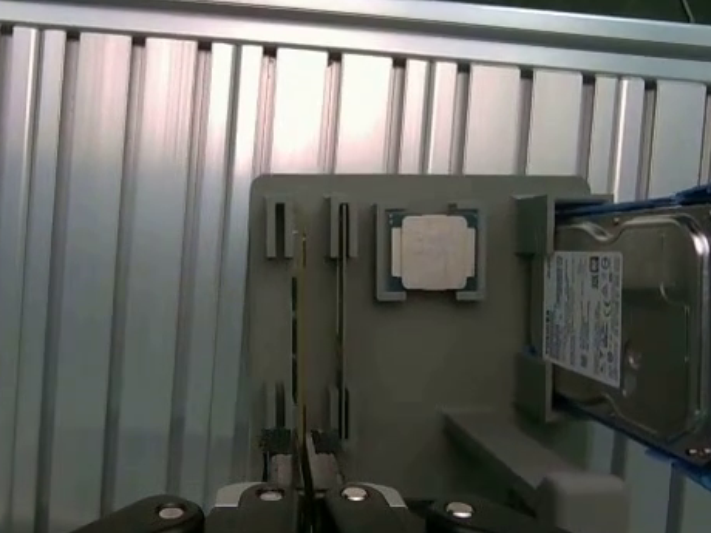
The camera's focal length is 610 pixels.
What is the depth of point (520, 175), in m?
0.373
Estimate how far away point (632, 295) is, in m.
0.263
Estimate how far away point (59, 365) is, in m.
0.366
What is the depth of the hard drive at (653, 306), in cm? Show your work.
Real size ≈ 9.9 cm
Endpoints: (653, 209), (653, 445)
Size in the image = 445 − 209 = 236 px
Distance = focal length × real size / size in the image = 610 × 9.9 / 236 = 25.6 cm
